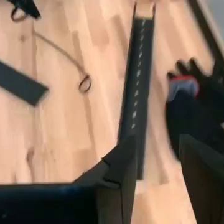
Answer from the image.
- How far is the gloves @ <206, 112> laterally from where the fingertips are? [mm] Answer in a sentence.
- Seen from the wrist camera, the gloves @ <206, 112> is offset from the fingertips by 113 millimeters right.
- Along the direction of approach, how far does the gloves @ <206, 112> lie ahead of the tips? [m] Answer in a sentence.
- Moving straight along its axis, the tool tip reaches the level of the gloves @ <206, 112> after 0.275 meters.
